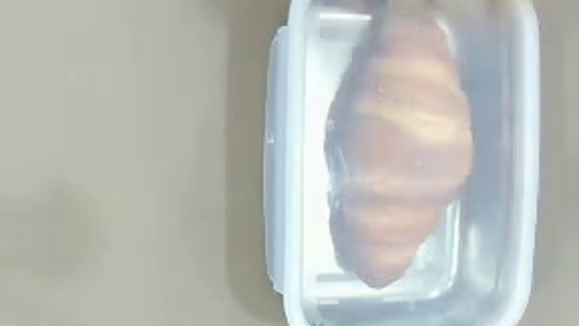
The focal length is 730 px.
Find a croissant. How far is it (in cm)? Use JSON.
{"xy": [399, 129], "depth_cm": 35.1}
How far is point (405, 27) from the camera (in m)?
0.363
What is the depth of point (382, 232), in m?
0.359
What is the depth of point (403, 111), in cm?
35.2
